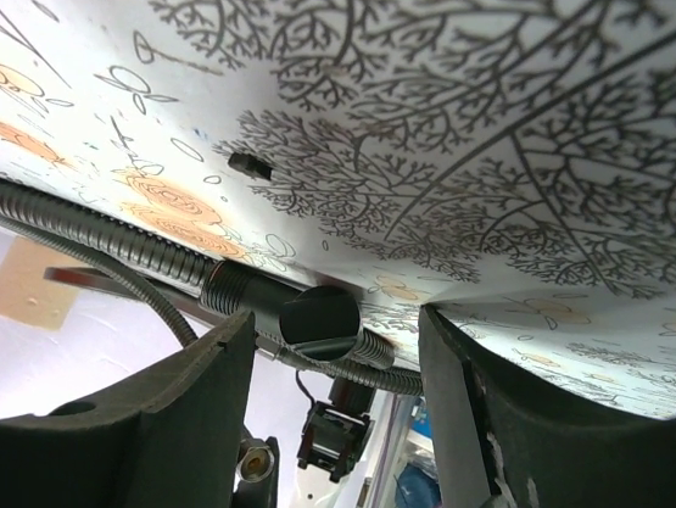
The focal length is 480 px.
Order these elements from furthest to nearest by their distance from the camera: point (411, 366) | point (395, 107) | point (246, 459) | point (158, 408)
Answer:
point (411, 366), point (246, 459), point (158, 408), point (395, 107)

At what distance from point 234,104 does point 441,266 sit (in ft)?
0.180

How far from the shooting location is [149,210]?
0.151m

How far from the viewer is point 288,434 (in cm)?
95.3

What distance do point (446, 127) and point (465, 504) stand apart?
0.076 metres

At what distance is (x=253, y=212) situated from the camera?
0.111m

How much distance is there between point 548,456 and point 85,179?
0.454ft

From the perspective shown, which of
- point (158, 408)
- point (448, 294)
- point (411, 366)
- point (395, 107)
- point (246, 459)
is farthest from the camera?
point (411, 366)

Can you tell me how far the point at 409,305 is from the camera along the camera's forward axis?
0.152 meters

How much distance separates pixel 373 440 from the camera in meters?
0.967

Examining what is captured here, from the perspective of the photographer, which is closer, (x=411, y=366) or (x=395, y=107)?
(x=395, y=107)

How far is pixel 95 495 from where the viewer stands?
57 millimetres

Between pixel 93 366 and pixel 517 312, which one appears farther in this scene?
pixel 93 366

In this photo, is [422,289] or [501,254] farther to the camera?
[422,289]

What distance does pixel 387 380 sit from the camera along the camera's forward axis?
33.7 cm

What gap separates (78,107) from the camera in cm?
8.5

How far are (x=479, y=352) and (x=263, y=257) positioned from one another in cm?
8.1

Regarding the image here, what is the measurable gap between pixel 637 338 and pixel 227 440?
9.4cm

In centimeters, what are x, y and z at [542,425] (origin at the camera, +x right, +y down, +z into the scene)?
(2.6, 2.2, 6.0)

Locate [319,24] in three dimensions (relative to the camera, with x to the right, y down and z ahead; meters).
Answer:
(-0.002, -0.021, 0.044)

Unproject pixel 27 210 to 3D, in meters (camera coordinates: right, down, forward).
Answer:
(-0.122, -0.017, 0.187)

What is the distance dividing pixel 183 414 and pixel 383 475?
1.010 metres

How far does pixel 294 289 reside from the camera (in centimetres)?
18.2
